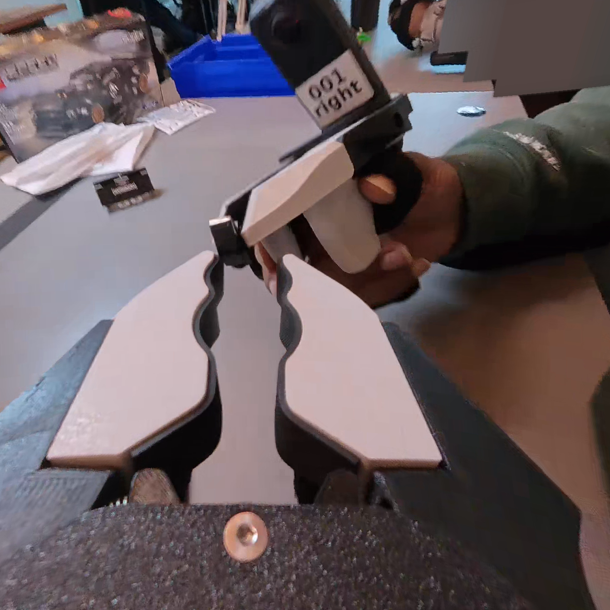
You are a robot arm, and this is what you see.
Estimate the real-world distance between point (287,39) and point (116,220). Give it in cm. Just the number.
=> 29.1
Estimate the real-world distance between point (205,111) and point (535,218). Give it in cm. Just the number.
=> 53.0
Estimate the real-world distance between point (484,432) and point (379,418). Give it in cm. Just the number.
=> 1.9
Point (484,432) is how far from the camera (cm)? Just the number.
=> 7.5
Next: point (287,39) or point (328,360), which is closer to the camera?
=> point (328,360)
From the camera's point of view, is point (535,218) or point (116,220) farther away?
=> point (116,220)
